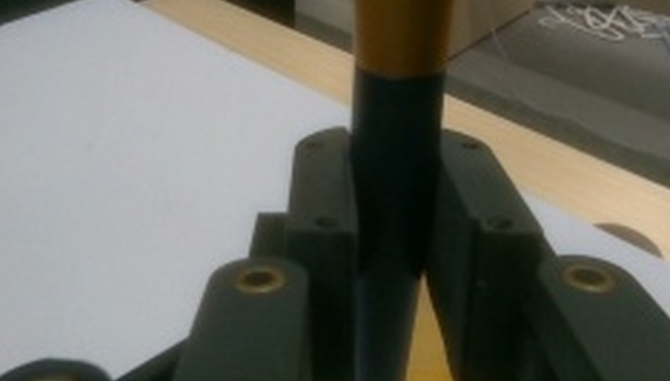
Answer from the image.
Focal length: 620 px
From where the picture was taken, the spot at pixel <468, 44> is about 190.9 centimetres away.
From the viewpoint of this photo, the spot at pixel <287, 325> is 6.3 centimetres away.
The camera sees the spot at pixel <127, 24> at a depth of 57.8 centimetres.
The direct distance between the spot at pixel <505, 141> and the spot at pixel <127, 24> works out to 36.3 centimetres.
